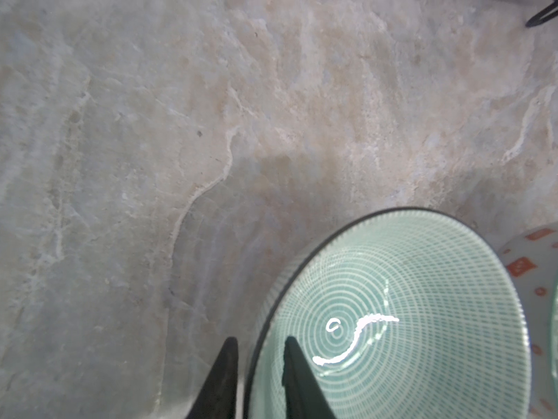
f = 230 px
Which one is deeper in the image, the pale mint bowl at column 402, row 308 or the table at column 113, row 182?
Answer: pale mint bowl
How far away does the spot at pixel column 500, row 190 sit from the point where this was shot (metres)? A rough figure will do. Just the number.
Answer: 0.19
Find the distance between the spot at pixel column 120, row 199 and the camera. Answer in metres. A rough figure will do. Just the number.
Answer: 0.10
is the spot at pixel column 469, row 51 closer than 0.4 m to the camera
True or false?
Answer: True
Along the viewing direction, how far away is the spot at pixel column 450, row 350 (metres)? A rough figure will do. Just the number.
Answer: 0.11
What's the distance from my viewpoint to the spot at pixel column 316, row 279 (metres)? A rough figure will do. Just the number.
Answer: 0.12
